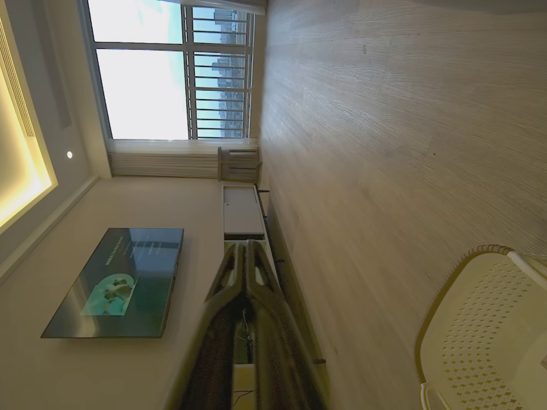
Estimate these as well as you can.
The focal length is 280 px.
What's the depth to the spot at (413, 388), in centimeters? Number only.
79.4
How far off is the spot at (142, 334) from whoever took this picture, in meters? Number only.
1.737
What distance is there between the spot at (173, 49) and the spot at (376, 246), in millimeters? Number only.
3874
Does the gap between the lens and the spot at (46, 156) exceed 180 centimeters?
yes
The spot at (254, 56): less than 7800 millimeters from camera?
yes
